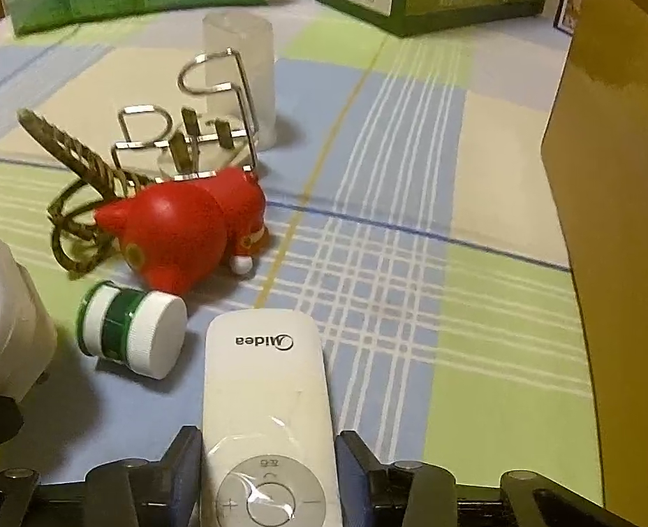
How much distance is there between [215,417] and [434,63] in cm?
36.3

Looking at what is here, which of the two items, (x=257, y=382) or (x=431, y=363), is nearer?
(x=257, y=382)

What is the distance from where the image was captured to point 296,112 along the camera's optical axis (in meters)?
0.333

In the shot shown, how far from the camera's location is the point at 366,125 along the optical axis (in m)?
0.329

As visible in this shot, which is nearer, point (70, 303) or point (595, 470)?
point (595, 470)

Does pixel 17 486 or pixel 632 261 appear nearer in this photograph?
pixel 17 486

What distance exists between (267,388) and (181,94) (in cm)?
26.5

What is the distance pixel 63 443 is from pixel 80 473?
0.048ft

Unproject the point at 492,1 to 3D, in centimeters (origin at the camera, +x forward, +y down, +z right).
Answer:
(49.3, -28.4, 18.6)

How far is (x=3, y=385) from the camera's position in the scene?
13.4 centimetres

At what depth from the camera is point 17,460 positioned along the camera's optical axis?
0.156 m

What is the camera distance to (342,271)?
0.777 ft

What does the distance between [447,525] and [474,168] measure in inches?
10.36

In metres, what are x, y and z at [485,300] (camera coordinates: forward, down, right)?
(0.231, 0.016, 0.074)

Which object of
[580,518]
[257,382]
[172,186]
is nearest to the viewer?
[580,518]

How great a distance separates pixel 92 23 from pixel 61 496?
0.504m

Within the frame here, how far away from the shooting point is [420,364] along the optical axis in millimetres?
204

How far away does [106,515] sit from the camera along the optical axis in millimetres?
70

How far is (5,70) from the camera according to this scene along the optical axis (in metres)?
0.383

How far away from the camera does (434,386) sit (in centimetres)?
19.7

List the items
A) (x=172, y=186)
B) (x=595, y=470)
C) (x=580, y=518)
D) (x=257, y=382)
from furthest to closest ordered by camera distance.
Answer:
(x=172, y=186) > (x=595, y=470) > (x=257, y=382) > (x=580, y=518)

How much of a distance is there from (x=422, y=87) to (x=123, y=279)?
26.3cm

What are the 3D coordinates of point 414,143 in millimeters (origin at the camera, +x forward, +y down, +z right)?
(318, -75, 57)
